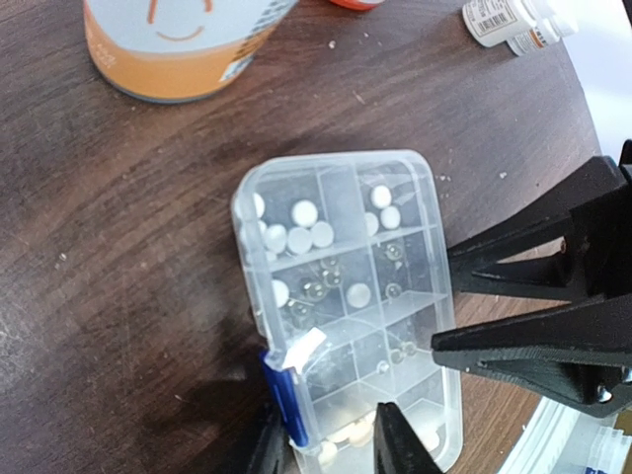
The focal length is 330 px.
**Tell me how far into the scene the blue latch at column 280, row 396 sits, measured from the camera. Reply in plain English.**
Depth: 8.2 cm.

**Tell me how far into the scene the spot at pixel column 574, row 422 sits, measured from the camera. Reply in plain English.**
Depth: 26.6 cm.

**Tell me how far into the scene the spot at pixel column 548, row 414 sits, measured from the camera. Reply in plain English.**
Depth: 22.0 cm.

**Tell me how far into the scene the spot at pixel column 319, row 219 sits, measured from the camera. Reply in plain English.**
Depth: 10.2 cm.

